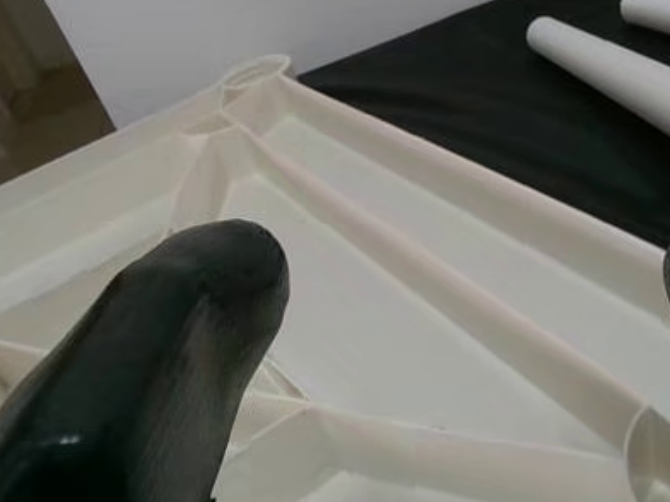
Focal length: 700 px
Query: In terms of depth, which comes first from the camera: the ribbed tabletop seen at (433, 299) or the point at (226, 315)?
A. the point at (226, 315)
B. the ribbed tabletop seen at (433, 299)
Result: A
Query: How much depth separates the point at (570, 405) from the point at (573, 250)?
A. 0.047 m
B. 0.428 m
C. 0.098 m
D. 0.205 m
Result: A
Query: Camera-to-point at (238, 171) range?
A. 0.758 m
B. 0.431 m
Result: B
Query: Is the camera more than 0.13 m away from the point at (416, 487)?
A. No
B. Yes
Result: B
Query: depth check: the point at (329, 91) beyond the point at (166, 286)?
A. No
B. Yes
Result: B
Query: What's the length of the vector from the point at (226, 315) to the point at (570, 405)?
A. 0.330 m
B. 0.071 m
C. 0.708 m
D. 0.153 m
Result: D
